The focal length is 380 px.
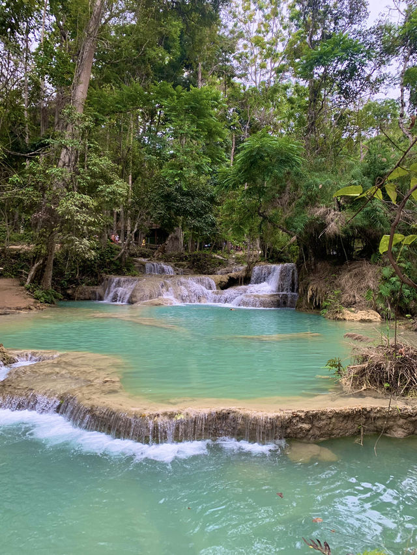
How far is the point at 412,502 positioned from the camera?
283 cm

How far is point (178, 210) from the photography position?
2003cm

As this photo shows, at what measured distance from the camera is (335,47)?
15008mm

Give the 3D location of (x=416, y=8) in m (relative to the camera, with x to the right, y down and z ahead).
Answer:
(8.27, -10.73, 15.14)

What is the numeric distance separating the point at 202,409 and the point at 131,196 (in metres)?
14.9

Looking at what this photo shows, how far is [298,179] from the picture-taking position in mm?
12688

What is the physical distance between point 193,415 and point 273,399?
39.5 inches

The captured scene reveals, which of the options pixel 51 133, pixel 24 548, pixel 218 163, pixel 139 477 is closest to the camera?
pixel 24 548

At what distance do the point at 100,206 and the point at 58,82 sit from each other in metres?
4.70

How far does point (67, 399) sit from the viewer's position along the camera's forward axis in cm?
442

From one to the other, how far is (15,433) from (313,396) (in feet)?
10.7

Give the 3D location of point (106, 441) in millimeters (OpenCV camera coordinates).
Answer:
(-1016, 1635, 3783)

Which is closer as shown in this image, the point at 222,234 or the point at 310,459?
the point at 310,459

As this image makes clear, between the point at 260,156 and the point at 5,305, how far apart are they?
9508 millimetres

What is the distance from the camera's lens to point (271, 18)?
21125 millimetres

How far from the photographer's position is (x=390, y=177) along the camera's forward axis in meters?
1.14

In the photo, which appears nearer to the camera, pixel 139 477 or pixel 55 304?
pixel 139 477

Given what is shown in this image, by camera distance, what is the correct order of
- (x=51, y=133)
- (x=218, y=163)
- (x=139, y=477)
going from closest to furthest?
(x=139, y=477)
(x=51, y=133)
(x=218, y=163)

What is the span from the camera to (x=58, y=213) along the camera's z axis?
11.8 meters

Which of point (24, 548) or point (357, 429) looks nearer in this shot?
point (24, 548)

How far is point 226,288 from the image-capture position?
18531 mm

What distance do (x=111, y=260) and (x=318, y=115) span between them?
12.2 metres

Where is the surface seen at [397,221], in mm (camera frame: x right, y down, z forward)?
(504, -150, 1015)
